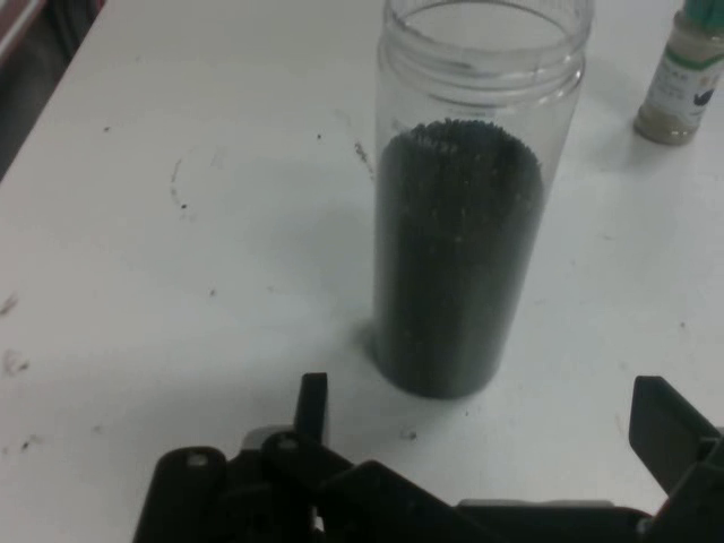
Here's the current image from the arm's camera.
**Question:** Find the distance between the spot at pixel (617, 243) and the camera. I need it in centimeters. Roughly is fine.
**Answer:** It's roughly 38 cm from the lens.

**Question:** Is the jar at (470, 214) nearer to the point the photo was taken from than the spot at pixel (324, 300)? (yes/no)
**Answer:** Yes.

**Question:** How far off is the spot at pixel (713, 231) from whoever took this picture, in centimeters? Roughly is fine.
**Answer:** About 39 cm.

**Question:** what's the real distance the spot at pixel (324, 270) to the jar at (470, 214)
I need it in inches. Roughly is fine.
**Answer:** approx 6 in

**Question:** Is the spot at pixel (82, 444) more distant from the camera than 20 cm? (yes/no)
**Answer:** Yes.

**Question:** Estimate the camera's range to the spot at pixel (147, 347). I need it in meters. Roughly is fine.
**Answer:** The camera is 0.34 m from the spot at pixel (147, 347).

